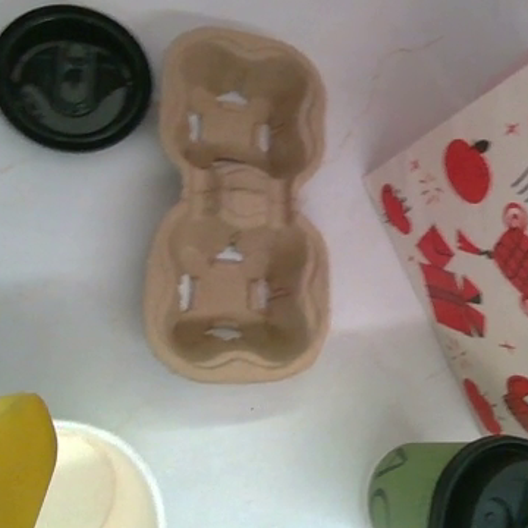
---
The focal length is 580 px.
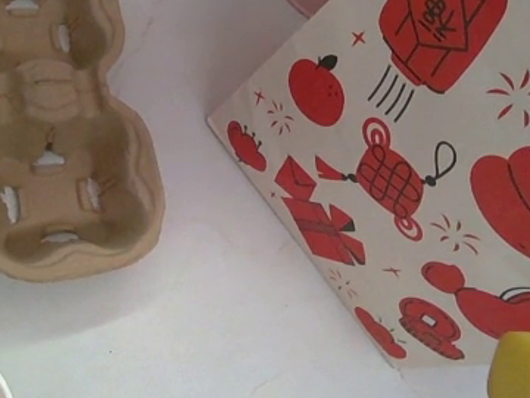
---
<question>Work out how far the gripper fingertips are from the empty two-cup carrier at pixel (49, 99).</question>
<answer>Approximately 0.246 m.</answer>
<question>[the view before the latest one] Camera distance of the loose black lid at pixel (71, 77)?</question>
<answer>The loose black lid at pixel (71, 77) sits about 0.352 m away.</answer>
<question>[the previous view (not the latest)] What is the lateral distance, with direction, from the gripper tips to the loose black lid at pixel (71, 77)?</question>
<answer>About 0.163 m to the left, I think.</answer>
